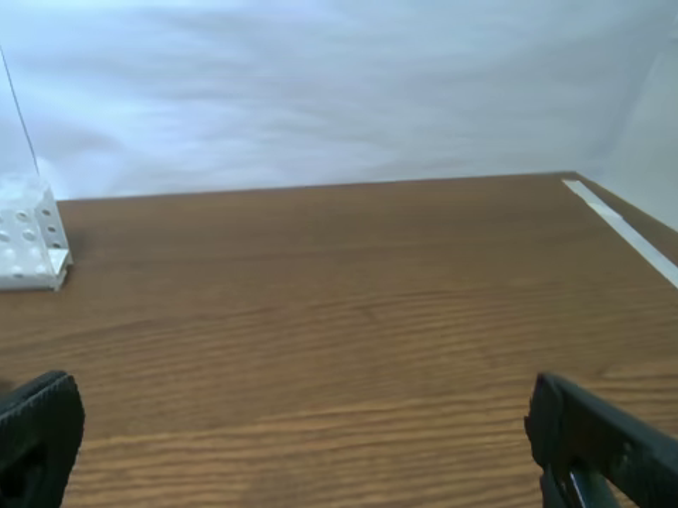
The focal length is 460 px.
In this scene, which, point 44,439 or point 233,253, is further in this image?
point 233,253

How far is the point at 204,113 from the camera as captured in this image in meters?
0.563

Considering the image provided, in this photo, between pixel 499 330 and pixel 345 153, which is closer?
pixel 499 330

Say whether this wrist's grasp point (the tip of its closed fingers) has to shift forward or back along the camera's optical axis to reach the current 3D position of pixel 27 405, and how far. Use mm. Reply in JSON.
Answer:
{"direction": "back", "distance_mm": 20}

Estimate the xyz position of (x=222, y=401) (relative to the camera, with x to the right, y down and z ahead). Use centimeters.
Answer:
(-8.5, 10.7, 32.8)

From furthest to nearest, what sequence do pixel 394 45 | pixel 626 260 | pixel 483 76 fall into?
pixel 483 76, pixel 394 45, pixel 626 260

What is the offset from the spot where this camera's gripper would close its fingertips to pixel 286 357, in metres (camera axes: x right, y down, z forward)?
(-0.037, 0.054, 0.274)

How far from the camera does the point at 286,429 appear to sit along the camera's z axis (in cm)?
31.3

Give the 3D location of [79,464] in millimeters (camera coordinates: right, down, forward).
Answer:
(-164, 133, 277)

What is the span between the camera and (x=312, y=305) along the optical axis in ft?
1.410

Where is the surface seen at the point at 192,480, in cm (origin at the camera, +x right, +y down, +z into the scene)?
(-9.0, 14.0, 27.5)

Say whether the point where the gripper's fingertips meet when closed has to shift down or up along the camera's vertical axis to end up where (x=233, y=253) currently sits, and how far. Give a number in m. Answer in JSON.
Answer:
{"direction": "up", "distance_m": 0.031}

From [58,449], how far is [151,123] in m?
0.538

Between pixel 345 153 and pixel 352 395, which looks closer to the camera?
pixel 352 395

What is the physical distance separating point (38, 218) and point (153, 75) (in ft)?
0.739

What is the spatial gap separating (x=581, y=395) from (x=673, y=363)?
39.4 centimetres

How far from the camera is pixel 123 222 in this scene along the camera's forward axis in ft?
1.756

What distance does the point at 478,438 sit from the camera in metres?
0.320

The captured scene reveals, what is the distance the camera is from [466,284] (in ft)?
1.561

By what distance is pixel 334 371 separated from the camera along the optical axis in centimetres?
36.2

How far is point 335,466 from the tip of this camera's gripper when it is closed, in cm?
22.3

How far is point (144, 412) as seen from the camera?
0.314 meters

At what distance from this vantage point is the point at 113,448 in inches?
11.37

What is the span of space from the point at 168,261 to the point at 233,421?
0.720 feet

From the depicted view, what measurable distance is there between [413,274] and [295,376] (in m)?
0.185

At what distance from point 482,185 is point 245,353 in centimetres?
46.3

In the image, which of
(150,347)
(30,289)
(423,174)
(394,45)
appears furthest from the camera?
(423,174)
